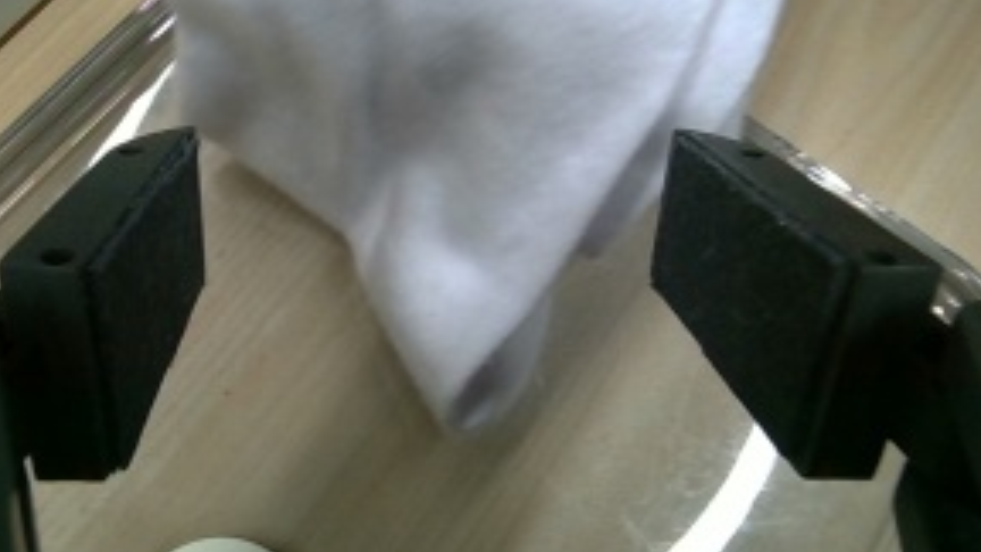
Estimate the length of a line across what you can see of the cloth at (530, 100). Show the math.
Actual size ≈ 8.5 cm
Endpoints: (185, 100), (740, 100)
Size in the image = 740 − 185 = 555 px
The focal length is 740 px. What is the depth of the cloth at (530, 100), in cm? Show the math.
Distance from the camera = focal length × actual size / size in the image = 740 × 8.5 / 555 = 11.3 cm
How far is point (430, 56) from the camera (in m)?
0.100
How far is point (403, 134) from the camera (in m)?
0.107
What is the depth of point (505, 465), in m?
0.145
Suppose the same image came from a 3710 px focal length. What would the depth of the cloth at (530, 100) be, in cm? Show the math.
Distance from the camera = focal length × actual size / size in the image = 3710 × 8.5 / 555 = 56.8 cm
